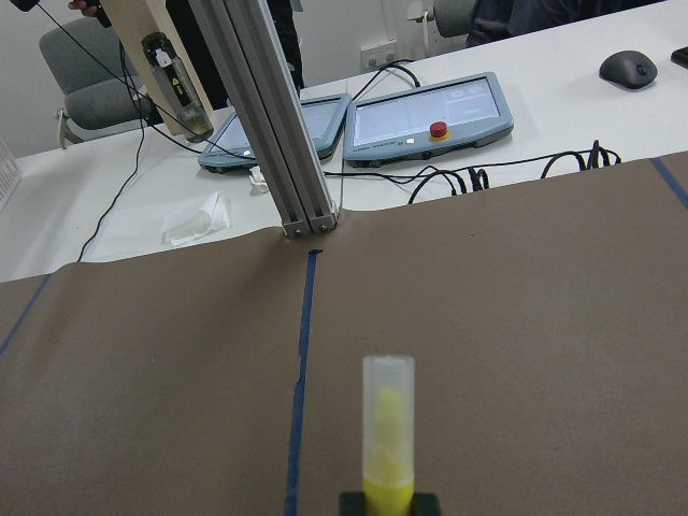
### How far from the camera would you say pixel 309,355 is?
485 mm or so.

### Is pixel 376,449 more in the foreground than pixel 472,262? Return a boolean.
True

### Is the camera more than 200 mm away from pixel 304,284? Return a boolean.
True

